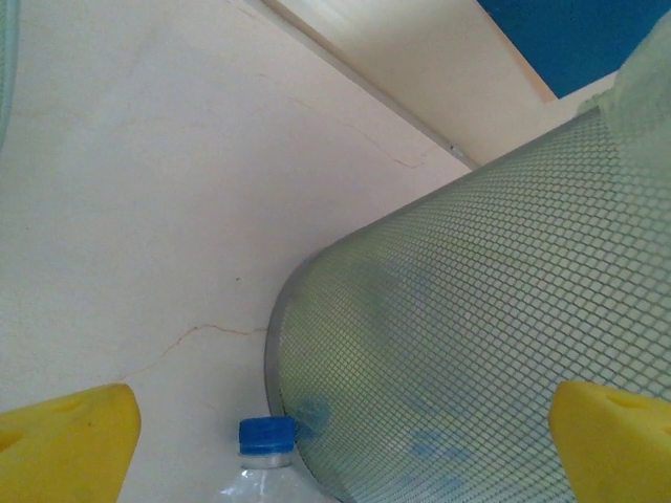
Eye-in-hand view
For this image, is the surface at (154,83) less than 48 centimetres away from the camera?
yes
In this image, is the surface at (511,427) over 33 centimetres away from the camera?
no
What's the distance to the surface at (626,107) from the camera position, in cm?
15 centimetres
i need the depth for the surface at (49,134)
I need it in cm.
23 centimetres
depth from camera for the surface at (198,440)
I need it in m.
0.24 metres
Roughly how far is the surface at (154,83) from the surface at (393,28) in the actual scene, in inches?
10 inches
